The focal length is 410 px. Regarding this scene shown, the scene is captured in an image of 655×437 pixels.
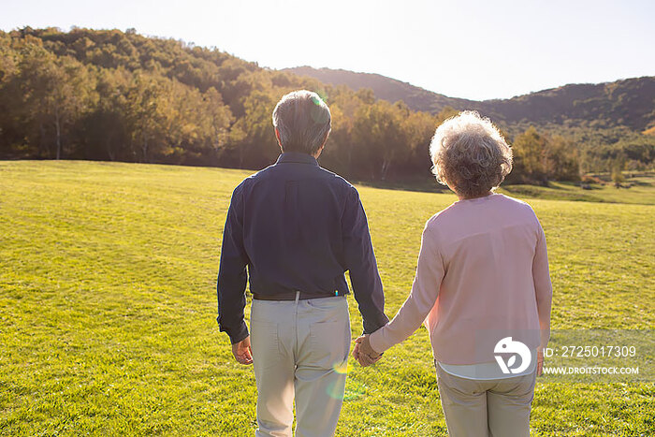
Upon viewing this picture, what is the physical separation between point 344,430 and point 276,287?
278 cm

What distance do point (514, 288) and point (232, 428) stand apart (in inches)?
142

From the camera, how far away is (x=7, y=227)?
41.7 ft

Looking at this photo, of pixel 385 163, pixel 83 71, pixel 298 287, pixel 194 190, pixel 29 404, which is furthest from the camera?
pixel 385 163

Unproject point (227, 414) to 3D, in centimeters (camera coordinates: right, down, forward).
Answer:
(-116, 228, 479)

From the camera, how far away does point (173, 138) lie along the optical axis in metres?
55.6

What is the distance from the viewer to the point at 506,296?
236 cm

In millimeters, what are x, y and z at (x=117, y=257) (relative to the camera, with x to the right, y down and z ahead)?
(-5839, 1092, 11438)

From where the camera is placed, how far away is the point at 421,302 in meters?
2.51

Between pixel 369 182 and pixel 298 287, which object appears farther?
pixel 369 182

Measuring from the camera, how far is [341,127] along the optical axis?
63.8 meters

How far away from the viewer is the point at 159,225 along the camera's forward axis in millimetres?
15734

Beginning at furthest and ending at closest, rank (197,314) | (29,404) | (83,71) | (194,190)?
1. (83,71)
2. (194,190)
3. (197,314)
4. (29,404)

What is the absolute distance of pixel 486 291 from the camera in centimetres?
234

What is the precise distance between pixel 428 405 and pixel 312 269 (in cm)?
350

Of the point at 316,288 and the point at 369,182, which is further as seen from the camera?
the point at 369,182

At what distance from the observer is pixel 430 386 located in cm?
567

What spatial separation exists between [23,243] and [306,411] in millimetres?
12250

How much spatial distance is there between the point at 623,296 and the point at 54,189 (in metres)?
22.4

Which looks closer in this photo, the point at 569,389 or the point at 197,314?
the point at 569,389

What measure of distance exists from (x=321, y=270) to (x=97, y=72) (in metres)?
73.7

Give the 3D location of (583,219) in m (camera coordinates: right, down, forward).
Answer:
(12.56, 0.05, 20.20)

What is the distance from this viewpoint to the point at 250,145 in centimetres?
6172
